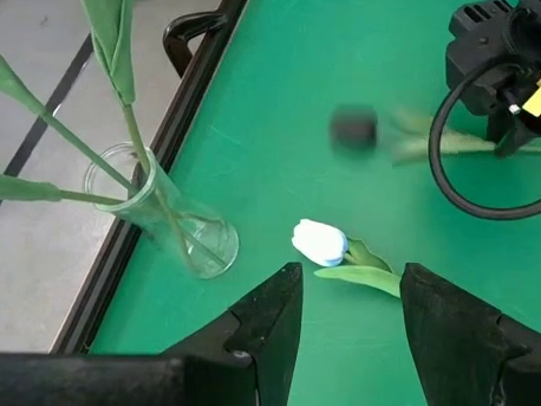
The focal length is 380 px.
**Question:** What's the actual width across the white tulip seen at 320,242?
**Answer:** 3.3 centimetres

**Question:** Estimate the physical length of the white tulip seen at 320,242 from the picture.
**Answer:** 4.8 centimetres

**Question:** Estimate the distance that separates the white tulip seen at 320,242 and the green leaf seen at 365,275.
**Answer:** 4.8 centimetres

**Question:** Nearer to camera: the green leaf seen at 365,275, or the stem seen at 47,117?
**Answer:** the stem

